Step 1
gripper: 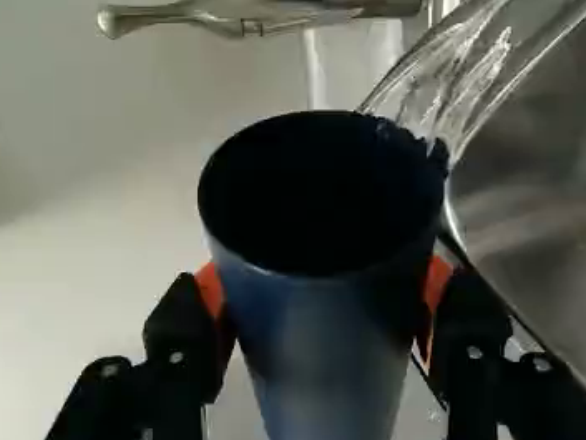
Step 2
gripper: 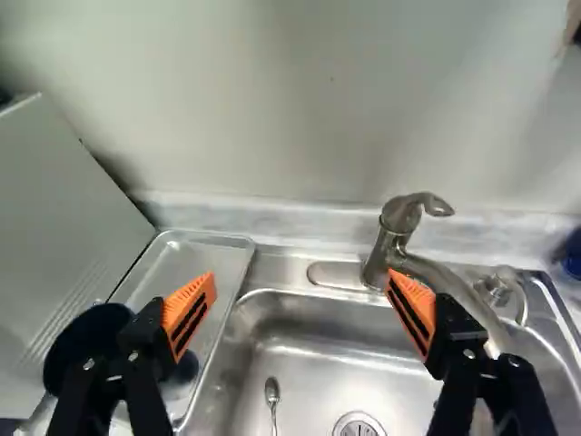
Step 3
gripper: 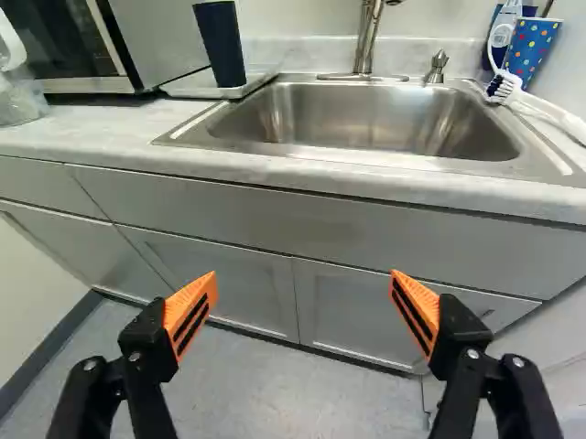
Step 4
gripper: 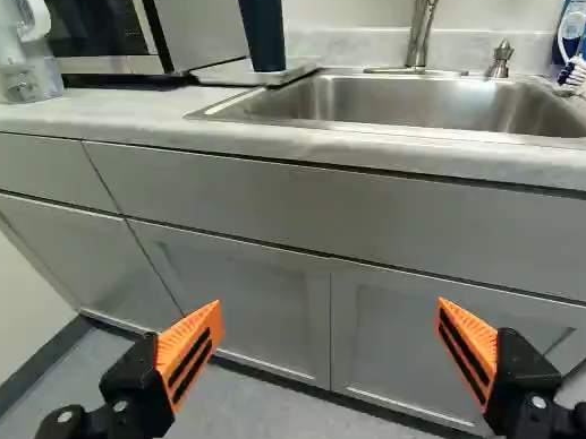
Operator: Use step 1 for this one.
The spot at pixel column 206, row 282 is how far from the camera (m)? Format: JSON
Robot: {"answer_m": 0.148}
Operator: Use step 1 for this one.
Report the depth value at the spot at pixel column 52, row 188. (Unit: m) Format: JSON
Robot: {"answer_m": 0.467}
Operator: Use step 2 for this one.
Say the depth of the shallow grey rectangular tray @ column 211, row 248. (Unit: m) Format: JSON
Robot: {"answer_m": 0.489}
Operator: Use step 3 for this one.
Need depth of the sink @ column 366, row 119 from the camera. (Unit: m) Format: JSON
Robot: {"answer_m": 0.654}
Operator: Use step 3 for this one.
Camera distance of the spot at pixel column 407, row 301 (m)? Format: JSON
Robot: {"answer_m": 0.147}
